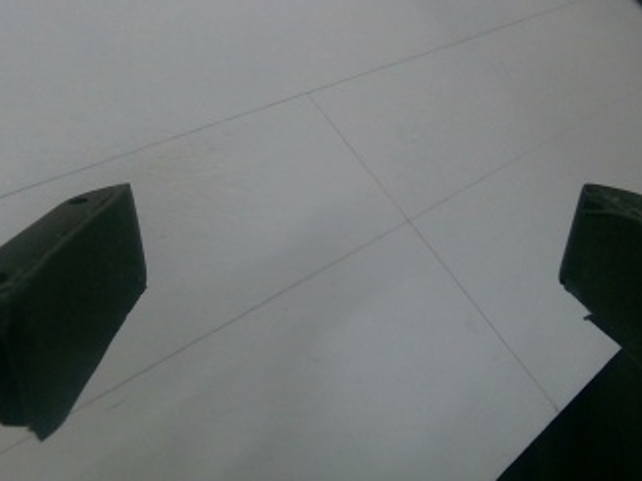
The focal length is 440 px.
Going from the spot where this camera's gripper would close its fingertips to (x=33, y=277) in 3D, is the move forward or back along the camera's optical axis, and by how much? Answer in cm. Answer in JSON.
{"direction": "back", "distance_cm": 5.0}

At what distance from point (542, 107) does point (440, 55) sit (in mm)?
75

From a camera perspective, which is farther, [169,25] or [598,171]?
[598,171]

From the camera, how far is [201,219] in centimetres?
19.2

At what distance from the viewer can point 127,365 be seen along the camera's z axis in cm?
15.7

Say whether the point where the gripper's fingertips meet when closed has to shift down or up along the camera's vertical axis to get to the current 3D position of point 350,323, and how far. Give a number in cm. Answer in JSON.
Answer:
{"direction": "down", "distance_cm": 4.0}

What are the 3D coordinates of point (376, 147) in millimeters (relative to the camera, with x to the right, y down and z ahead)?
(30, -50, 235)

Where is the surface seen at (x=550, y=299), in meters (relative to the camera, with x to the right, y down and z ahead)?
(0.114, 0.029, 0.214)

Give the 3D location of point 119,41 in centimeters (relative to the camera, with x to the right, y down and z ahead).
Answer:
(-10.7, -10.6, 23.0)

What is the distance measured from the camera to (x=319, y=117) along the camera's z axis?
0.775 ft

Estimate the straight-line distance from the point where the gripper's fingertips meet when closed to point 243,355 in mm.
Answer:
86

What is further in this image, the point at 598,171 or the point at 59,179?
the point at 598,171

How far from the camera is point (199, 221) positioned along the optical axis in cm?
19.1

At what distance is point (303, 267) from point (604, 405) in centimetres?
14.7

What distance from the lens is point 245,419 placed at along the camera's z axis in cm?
15.8

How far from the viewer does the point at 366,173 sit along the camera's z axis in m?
0.23

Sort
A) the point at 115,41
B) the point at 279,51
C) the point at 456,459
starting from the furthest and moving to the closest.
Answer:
the point at 279,51
the point at 115,41
the point at 456,459

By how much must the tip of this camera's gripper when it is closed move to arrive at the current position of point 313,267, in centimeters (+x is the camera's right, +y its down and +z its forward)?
(-0.9, 1.7, 8.5)

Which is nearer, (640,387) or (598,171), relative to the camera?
(640,387)

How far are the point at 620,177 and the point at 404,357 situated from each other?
0.20 meters

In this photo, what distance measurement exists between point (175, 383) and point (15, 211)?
0.10 metres

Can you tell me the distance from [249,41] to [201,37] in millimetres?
27

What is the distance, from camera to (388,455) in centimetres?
16.3

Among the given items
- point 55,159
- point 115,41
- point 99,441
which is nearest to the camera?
point 99,441

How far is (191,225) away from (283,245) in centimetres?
4.1

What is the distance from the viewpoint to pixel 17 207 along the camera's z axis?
0.17m

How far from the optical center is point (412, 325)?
191mm
